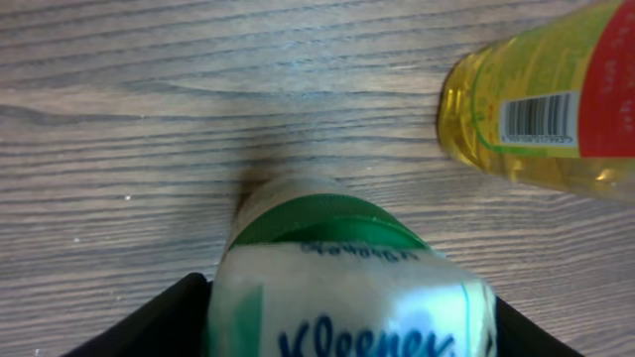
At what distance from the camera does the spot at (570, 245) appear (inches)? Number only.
7.3
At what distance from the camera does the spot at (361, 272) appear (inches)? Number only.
2.4
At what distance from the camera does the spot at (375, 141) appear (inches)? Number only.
6.3
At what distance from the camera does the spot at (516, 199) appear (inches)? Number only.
7.0
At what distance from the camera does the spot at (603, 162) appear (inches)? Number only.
3.4
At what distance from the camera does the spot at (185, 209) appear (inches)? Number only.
5.9
